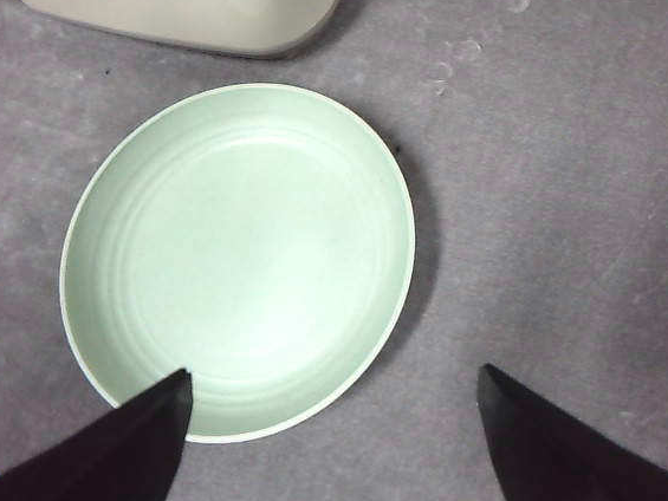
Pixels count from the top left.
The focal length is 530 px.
Q1. Pixel column 97, row 14 is it farther from camera than pixel column 588, row 473?
(A) Yes
(B) No
A1. (A) Yes

Q2. How far away from the viewer does the plate at column 244, row 259 sit?
(A) 63.0 cm
(B) 7.3 cm
(C) 15.0 cm
(D) 30.7 cm
A2. (D) 30.7 cm

Q3. Is pixel column 641, row 141 in excess of 50 cm from the lens?
(A) Yes
(B) No
A3. (B) No

